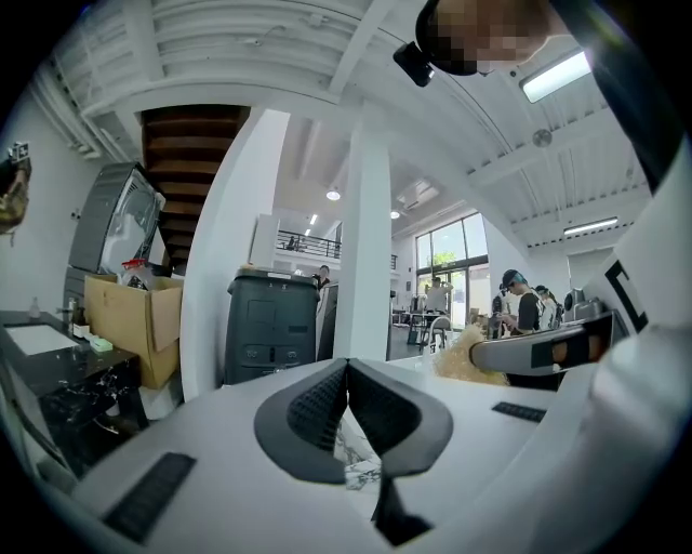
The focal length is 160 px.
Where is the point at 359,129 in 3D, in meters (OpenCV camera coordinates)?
(0.102, -1.155, 1.002)

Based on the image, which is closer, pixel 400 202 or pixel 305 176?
pixel 305 176

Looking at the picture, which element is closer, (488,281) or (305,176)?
(305,176)

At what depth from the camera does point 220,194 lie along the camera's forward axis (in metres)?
0.744

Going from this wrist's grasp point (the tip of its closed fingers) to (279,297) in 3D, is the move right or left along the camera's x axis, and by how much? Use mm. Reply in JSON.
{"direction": "left", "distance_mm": 398}

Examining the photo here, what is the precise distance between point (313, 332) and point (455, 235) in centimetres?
648.0

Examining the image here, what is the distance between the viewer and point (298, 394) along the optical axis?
0.063 meters

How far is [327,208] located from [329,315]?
13.559 ft

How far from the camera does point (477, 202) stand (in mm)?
1921

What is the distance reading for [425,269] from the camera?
584.8 cm

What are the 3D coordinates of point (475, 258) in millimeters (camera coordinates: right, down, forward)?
(4386, -703, 4714)

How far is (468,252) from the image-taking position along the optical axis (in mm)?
4971

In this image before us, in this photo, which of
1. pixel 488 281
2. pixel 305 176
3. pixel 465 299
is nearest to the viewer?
pixel 305 176

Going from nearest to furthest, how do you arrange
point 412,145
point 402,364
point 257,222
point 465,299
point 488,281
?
point 402,364 < point 412,145 < point 257,222 < point 488,281 < point 465,299

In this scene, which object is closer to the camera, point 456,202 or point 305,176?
point 305,176

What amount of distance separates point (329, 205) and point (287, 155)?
192.2cm

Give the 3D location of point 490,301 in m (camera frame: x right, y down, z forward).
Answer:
(4.447, 0.702, 4.075)

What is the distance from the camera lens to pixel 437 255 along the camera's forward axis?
5.744 m

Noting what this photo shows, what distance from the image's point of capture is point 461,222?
17.298ft

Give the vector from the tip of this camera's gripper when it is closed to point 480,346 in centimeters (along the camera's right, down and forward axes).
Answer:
(12.6, 1.4, 1.9)

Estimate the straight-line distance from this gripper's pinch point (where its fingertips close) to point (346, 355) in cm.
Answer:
71.4

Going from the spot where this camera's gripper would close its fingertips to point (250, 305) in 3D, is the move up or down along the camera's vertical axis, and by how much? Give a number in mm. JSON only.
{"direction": "down", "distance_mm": 99}

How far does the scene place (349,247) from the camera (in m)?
0.879

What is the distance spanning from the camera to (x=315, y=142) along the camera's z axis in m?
2.618

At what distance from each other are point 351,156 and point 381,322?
118.7cm

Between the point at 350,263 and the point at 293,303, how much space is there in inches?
16.65

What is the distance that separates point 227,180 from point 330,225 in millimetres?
5014
